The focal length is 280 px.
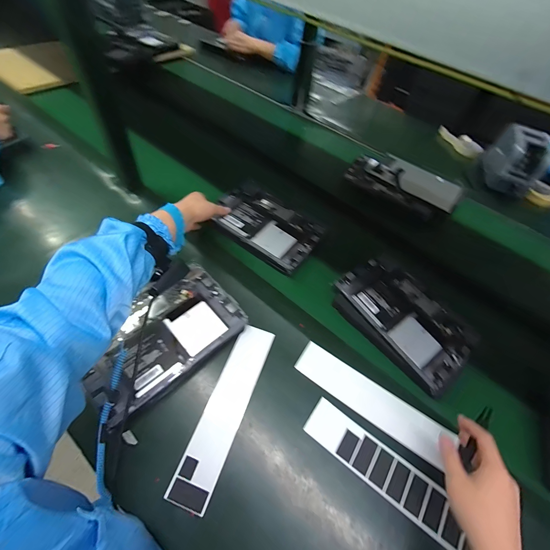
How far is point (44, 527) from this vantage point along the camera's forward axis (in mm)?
189

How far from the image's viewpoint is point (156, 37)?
1.156 meters

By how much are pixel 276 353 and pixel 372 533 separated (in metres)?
0.269

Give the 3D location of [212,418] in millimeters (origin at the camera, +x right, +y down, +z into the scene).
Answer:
(-96, 220, 427)

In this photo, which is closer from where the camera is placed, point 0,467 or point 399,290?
point 0,467

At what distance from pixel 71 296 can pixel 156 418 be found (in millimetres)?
234

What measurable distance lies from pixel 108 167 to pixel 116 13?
124.5 cm

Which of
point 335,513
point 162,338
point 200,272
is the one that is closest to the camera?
point 335,513

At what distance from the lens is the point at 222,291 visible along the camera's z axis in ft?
1.715

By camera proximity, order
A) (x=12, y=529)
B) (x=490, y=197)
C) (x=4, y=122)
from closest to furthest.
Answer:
(x=12, y=529) → (x=4, y=122) → (x=490, y=197)

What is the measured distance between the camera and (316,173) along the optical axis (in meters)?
1.363

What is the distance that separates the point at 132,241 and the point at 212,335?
0.202 metres

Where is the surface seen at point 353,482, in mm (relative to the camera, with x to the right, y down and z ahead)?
(112, 298, 399)

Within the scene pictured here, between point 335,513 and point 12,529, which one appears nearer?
point 12,529

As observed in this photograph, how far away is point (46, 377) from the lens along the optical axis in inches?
9.62

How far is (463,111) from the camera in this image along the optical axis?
2130mm

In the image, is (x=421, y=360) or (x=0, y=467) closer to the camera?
(x=0, y=467)

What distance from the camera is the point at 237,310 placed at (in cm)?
50.2

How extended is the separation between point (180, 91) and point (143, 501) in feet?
4.234

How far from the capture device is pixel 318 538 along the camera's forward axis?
14.44 inches

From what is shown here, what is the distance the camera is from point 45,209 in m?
0.668

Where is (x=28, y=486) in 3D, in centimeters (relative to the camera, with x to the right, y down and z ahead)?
(-17.8, 15.3, 20.1)

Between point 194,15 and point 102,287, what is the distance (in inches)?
99.05
